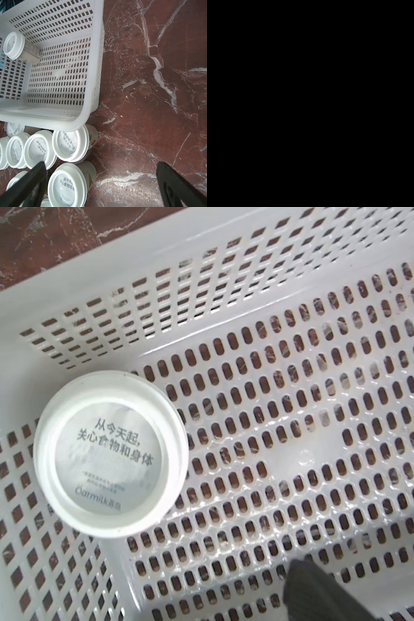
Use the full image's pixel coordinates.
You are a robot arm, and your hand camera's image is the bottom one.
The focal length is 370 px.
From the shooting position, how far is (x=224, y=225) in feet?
0.45

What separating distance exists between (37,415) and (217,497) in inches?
4.94

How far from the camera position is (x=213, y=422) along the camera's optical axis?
0.816ft

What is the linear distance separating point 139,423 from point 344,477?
0.16 metres

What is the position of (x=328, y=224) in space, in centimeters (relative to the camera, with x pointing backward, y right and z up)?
(-17.7, 5.3, 8.1)

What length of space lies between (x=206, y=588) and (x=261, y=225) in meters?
0.21

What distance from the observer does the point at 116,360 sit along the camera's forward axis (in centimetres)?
22.7

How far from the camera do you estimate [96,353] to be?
206 mm

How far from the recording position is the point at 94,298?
0.14 metres

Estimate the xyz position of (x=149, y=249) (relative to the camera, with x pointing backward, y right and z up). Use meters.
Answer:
(-0.133, -0.022, 0.058)

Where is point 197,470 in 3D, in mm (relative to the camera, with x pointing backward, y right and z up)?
(-255, -9, -34)

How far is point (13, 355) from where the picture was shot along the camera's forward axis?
15.3cm

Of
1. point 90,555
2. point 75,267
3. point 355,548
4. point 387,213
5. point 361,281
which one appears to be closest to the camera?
point 75,267

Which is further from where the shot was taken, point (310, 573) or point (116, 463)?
point (116, 463)

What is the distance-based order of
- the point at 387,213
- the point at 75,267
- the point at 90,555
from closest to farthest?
the point at 75,267, the point at 387,213, the point at 90,555

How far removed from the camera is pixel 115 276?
13.4 centimetres

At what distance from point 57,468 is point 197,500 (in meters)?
0.11

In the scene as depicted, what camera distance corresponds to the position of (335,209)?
0.542 ft

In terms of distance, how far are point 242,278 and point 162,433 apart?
0.09 metres

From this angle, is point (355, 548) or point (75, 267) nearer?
point (75, 267)

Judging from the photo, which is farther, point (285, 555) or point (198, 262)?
point (285, 555)

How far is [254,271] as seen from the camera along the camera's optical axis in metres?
0.19

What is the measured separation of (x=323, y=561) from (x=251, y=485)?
67 millimetres
